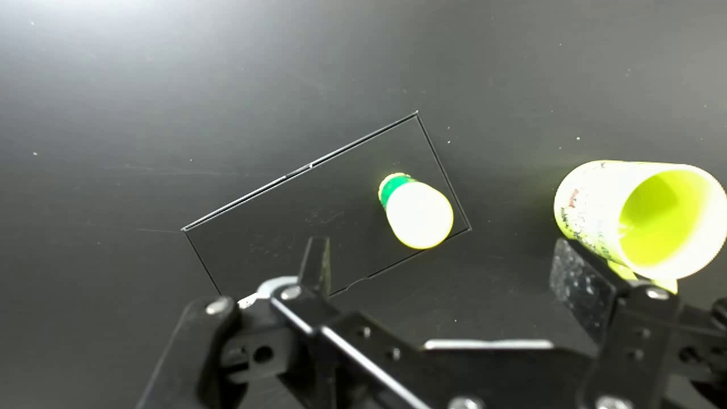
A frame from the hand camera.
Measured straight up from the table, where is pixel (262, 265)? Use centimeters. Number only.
7.9

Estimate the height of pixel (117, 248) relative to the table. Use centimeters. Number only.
0.0

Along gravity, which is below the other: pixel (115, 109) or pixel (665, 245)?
pixel (115, 109)

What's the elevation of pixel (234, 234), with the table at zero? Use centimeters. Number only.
7.8

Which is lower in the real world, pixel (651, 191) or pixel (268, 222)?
pixel (651, 191)

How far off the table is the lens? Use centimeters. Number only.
39.1

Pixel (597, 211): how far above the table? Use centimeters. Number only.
6.7

